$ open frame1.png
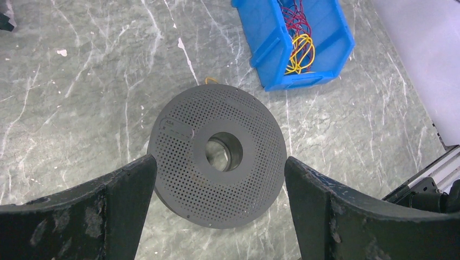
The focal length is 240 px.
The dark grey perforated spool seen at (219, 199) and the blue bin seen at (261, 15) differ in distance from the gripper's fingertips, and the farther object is the blue bin.
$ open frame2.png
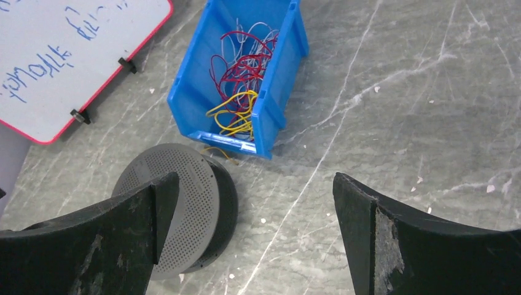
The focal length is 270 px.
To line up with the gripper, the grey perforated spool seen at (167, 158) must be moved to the right in this image.
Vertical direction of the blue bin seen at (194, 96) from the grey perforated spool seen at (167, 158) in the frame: up
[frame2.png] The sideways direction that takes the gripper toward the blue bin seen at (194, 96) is left.
